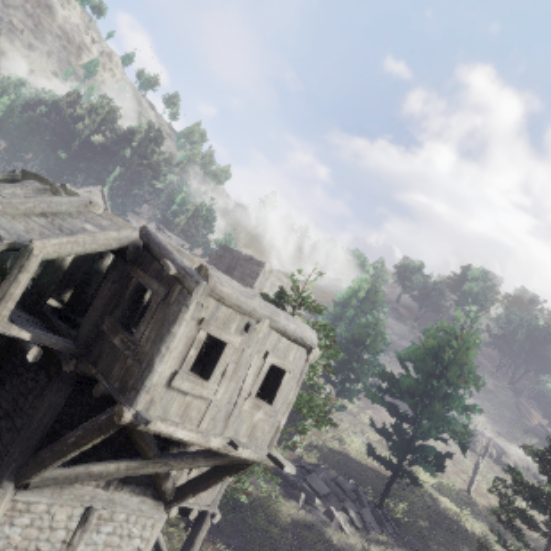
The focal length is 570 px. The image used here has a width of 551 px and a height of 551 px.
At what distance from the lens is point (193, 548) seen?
57.2 ft

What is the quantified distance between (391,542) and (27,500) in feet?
69.0

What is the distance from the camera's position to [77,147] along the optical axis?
6339cm

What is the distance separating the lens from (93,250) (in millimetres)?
11696

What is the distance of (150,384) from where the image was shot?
11.0m

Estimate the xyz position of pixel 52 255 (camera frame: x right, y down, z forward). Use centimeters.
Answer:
(-450, -42, 1102)

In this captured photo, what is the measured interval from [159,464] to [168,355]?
11.3 feet

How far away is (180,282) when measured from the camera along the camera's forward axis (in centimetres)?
1141

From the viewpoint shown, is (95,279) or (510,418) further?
(510,418)

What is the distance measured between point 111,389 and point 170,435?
1533 mm

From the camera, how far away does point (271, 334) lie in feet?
43.9

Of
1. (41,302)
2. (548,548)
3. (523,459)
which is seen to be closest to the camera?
(41,302)

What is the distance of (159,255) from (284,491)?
20.0 meters

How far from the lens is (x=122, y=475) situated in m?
12.9

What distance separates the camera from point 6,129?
209 ft

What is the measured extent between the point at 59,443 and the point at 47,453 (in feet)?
1.20

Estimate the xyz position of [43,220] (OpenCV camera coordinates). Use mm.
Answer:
(-5326, -1282, 12439)

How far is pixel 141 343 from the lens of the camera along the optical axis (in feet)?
37.5

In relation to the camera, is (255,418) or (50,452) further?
(255,418)

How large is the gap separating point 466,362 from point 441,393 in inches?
79.9

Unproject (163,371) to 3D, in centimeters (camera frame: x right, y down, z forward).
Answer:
(-225, 181, 1123)

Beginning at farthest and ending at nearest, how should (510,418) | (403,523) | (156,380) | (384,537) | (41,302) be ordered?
1. (510,418)
2. (403,523)
3. (384,537)
4. (41,302)
5. (156,380)
